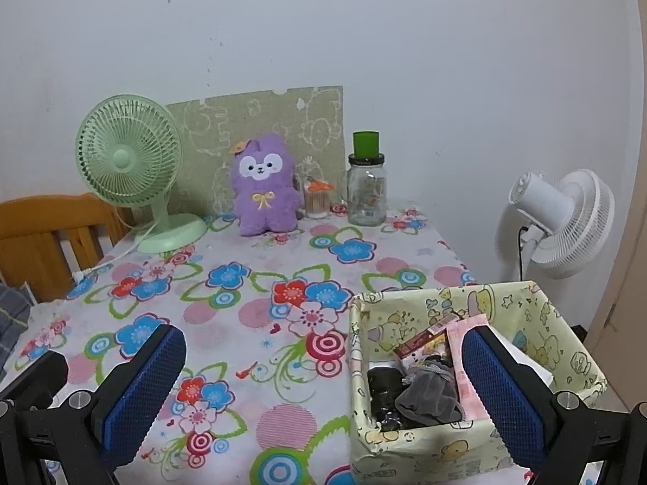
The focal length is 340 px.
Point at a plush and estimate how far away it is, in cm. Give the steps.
Pixel: (266, 197)
Opposite edges: (233, 188), (292, 181)
Size in pixels = sqrt((292 - 233)^2 + (188 - 181)^2) = 59 px
True size ≈ 12.6 cm
Depth = focal length * true size / size in pixels = 340 * 12.6 / 59 = 72.6 cm
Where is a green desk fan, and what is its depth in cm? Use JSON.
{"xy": [128, 144], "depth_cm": 50.2}
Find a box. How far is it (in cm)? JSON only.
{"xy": [456, 450], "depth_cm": 16.7}
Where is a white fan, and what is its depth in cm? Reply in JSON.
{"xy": [570, 215], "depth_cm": 63.9}
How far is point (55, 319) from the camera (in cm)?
41.7
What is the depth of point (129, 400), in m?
0.068
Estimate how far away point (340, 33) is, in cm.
65.4
